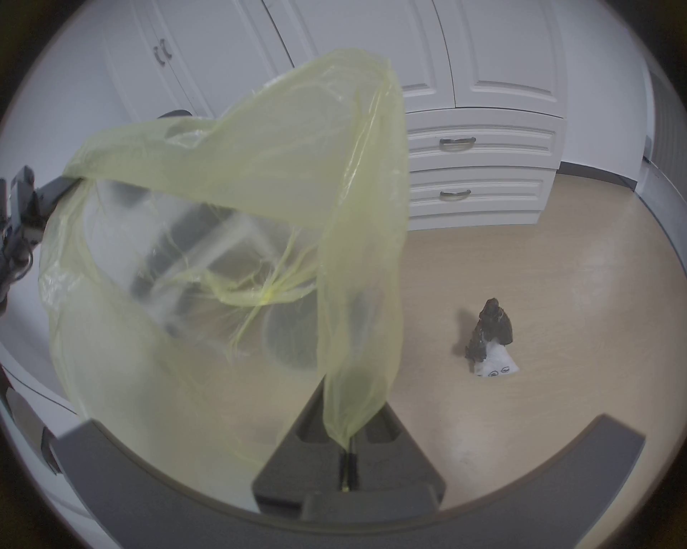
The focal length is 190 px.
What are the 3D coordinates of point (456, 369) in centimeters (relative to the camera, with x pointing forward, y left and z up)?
(39.3, -28.4, -23.7)

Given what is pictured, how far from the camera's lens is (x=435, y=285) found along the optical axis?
1.823ft

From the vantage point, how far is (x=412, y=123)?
1.353 feet

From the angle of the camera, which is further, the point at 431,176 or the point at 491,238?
the point at 491,238

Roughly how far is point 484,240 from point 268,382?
90.8cm

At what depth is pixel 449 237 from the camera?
657 mm

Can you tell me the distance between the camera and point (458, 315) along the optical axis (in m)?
0.474

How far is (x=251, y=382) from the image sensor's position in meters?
0.535

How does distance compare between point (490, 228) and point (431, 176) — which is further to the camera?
point (490, 228)

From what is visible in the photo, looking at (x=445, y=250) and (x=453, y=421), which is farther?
(x=445, y=250)

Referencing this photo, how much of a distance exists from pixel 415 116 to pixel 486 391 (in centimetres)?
73.3

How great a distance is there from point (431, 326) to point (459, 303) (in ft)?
0.376

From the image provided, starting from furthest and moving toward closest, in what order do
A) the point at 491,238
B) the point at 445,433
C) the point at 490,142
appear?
1. the point at 491,238
2. the point at 490,142
3. the point at 445,433

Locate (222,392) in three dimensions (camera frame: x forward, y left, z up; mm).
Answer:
(535, 442, -433)

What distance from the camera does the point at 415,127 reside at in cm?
41.9

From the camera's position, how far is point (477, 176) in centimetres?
48.2

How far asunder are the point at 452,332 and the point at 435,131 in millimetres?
567

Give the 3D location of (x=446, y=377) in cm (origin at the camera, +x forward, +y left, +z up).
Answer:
(38.9, -25.6, -25.5)

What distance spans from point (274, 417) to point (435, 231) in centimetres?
86.5

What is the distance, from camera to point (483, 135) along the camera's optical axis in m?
0.374

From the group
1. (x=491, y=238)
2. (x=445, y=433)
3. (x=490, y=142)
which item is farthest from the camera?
(x=491, y=238)

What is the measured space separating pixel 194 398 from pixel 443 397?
0.895 metres

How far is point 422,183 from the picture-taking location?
1.828 ft
